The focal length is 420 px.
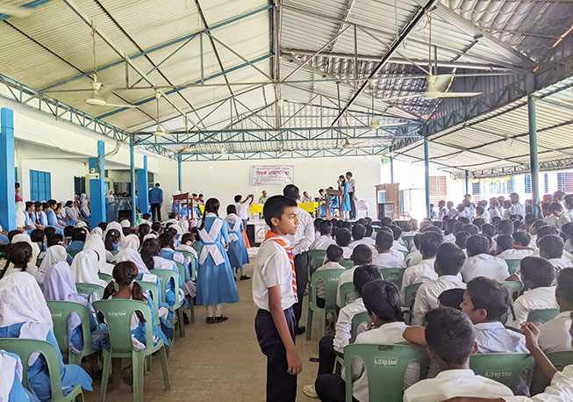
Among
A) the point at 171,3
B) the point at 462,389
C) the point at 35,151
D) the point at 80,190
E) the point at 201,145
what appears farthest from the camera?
the point at 201,145

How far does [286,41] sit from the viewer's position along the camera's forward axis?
35.4 feet

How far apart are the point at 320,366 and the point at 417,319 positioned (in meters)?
0.72

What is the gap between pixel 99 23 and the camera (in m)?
7.23

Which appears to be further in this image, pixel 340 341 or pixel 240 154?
pixel 240 154

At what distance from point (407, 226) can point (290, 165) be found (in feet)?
43.7

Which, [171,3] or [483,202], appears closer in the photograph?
[171,3]

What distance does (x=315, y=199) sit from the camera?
1758 cm

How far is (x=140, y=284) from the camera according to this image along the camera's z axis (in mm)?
3486

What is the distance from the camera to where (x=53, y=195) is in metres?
14.6

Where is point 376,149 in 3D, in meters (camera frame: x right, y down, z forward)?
(4.64, -2.66, 21.58)

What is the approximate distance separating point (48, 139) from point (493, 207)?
433 inches

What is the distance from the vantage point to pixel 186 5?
769 cm

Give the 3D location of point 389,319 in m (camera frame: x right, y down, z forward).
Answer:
(0.55, 0.63, 2.21)

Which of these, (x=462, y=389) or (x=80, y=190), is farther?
(x=80, y=190)

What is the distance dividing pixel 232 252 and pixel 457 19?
5.36 m

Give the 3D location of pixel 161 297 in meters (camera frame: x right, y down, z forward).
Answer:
(-1.21, 0.94, 4.04)

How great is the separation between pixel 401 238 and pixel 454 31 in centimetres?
417

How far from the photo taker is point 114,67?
29.9ft

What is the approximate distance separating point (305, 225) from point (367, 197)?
54.5 feet

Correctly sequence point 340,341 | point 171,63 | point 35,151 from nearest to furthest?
1. point 340,341
2. point 171,63
3. point 35,151

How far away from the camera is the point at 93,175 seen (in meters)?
12.9

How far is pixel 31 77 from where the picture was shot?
27.6 ft
